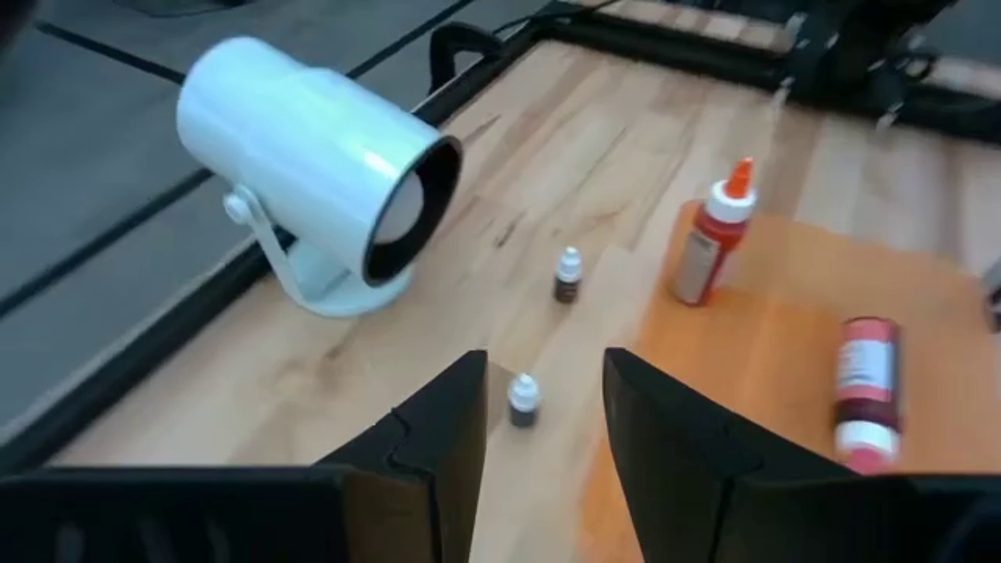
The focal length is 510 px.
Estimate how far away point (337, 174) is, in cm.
27.9
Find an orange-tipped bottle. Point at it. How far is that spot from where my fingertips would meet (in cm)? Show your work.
Where the fingertips would meet: at (551, 375), depth ≈ 11.0 cm
Orange-tipped bottle: at (713, 236), depth ≈ 33.3 cm
Forward = object depth - fingertip depth = 33.3 - 11.0 = 22.3 cm
Right of the fingertips ≈ 12.8 cm
Down from the fingertips ≈ -5.2 cm
Straight-line distance = sqrt(forward^2 + right^2 + down^2) = sqrt(22.3^2 + 12.8^2 + (-5.2)^2) = 26.2 cm
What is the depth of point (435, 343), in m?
0.368
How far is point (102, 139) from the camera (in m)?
2.232
